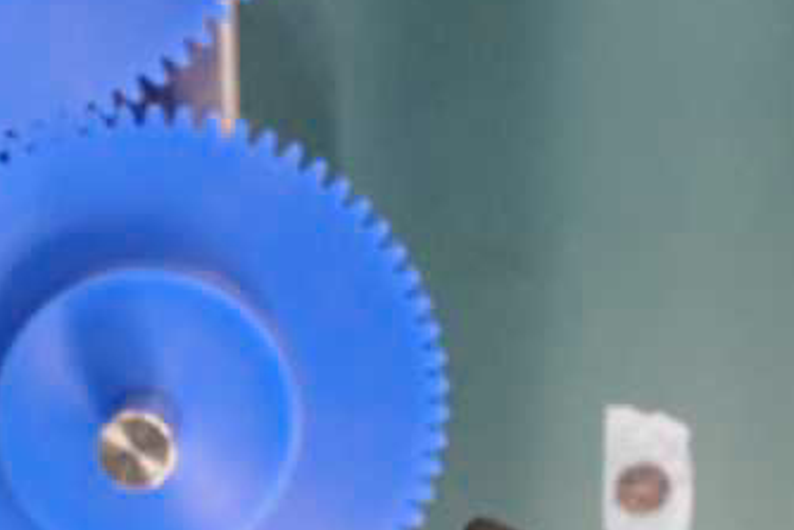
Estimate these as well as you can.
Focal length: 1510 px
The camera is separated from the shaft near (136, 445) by 9 inches.
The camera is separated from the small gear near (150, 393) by 10 inches.
